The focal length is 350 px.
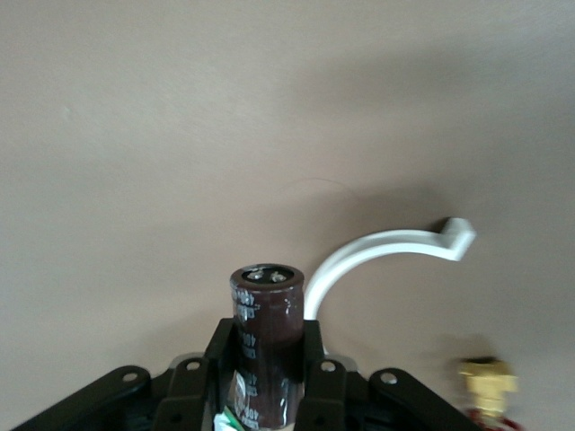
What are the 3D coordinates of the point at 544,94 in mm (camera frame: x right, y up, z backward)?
(173, 85, -235)

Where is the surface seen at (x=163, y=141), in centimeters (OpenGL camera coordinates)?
(-9.8, 6.0, -26.9)

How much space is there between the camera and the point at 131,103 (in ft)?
0.859

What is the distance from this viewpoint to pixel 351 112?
9.85 inches

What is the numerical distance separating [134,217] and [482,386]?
1.067ft

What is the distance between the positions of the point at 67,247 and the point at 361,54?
11.52 inches

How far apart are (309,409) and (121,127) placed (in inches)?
10.06

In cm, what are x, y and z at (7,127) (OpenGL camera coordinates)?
(-22.6, 7.3, -27.6)

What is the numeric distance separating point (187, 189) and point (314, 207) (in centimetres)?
10.4

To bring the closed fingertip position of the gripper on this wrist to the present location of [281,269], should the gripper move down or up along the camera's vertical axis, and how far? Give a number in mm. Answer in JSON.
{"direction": "up", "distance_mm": 41}

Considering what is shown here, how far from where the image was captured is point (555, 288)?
28.1 cm

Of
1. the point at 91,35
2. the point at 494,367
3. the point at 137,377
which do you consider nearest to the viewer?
the point at 137,377

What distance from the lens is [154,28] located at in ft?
0.797

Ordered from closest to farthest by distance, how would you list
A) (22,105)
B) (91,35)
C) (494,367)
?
(91,35) < (22,105) < (494,367)

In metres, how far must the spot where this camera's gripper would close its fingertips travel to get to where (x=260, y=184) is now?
0.142

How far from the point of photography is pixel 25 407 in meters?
0.381

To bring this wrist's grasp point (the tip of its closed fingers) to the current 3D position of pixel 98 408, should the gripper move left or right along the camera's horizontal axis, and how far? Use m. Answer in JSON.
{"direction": "left", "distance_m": 0.042}

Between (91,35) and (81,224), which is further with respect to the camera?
(81,224)

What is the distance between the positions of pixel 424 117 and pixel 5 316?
42.3 cm

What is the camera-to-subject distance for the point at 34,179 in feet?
0.950

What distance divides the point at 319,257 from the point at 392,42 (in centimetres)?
16.7

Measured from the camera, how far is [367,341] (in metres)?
0.314

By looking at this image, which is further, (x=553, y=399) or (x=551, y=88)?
(x=553, y=399)

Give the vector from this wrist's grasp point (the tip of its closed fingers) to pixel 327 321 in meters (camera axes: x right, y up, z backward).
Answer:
(0.043, -0.028, -0.146)

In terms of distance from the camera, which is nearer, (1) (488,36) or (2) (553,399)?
(1) (488,36)

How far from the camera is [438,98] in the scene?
0.242 meters

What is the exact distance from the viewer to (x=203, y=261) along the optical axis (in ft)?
0.988
